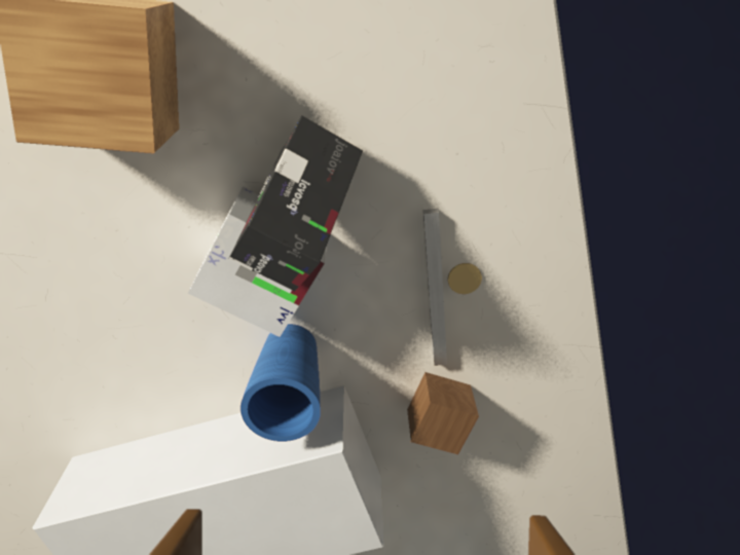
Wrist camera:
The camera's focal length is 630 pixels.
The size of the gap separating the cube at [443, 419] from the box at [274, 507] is 4 cm.
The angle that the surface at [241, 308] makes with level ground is 0°.
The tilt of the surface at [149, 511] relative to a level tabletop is 0°.
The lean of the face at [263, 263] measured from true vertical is 57°.
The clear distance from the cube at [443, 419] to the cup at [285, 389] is 8 cm.
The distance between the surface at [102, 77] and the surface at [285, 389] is 23 cm.
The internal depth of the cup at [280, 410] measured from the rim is 7 cm.
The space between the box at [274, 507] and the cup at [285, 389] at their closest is 2 cm.
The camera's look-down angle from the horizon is 63°.
